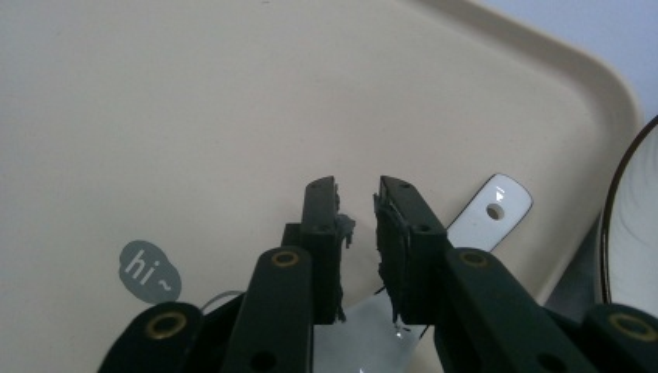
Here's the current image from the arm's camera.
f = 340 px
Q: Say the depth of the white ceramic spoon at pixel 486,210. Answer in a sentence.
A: Relative to the camera, the white ceramic spoon at pixel 486,210 sits at a depth of 122 millimeters.
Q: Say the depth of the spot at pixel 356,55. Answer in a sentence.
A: Relative to the camera, the spot at pixel 356,55 sits at a depth of 163 millimeters.
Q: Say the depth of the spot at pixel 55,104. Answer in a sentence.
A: Relative to the camera, the spot at pixel 55,104 sits at a depth of 170 millimeters.
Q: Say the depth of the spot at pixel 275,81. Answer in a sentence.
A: Relative to the camera, the spot at pixel 275,81 sits at a depth of 162 millimeters.
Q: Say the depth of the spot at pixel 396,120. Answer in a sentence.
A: Relative to the camera, the spot at pixel 396,120 sits at a depth of 148 millimeters.
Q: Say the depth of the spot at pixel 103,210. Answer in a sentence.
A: Relative to the camera, the spot at pixel 103,210 sits at a depth of 145 millimeters.
